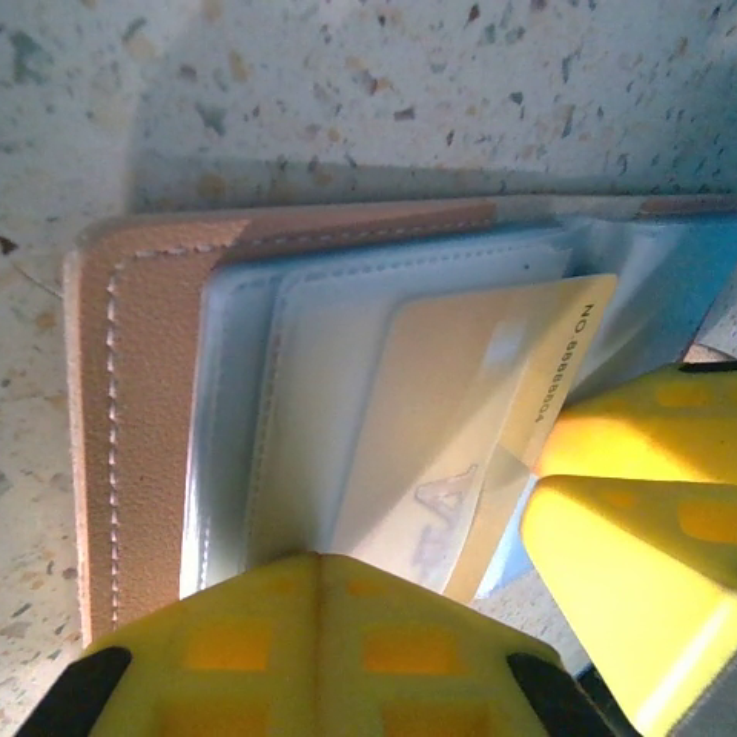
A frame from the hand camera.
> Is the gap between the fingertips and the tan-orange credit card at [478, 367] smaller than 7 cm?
Yep
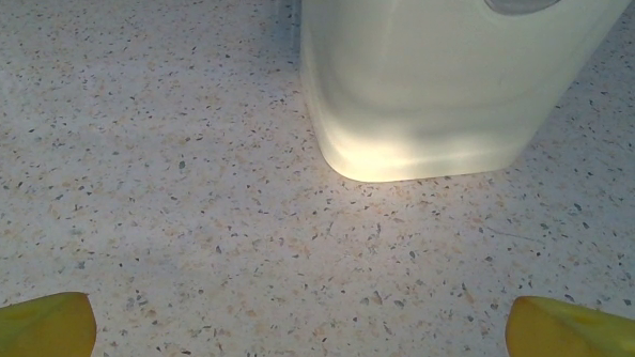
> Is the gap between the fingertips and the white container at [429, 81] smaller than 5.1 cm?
Nope
